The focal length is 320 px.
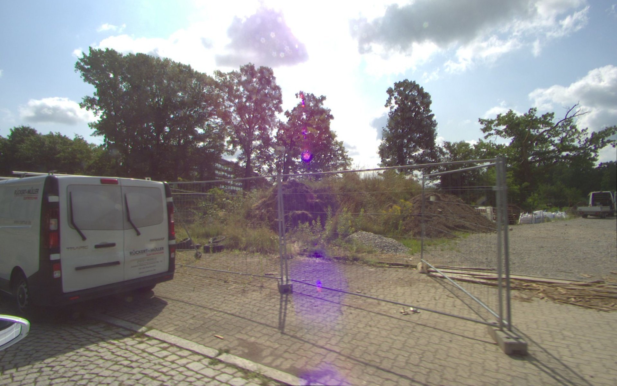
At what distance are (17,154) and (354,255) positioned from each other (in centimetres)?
9060

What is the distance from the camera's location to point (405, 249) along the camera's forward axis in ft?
30.9

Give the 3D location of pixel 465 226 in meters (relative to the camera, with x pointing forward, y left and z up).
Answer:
(15.42, -7.64, -1.28)

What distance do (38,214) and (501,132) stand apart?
65595 millimetres

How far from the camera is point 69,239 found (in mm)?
4099

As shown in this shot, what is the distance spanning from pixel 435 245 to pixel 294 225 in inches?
206

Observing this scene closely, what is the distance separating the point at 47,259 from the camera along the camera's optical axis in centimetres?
386

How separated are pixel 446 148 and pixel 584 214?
22484mm

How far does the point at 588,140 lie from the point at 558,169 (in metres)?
7.45

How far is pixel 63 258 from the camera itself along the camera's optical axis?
4060mm

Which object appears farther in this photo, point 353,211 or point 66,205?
point 353,211

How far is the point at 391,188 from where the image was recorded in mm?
17266

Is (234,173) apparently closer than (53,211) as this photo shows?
No

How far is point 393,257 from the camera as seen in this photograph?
8.08 metres

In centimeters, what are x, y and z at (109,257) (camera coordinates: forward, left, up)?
(447, 282, -79)

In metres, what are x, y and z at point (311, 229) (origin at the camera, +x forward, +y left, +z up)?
(10.13, -0.08, -0.94)

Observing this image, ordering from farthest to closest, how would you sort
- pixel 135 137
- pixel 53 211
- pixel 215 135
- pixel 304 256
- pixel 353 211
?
pixel 215 135, pixel 135 137, pixel 353 211, pixel 304 256, pixel 53 211

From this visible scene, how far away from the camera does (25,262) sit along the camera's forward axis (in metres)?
4.17

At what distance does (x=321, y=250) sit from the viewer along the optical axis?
8.72 metres

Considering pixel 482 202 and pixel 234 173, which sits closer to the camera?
pixel 482 202

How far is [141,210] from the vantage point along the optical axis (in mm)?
4905

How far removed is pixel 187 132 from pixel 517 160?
184 feet

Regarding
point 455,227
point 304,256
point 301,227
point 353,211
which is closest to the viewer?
point 304,256
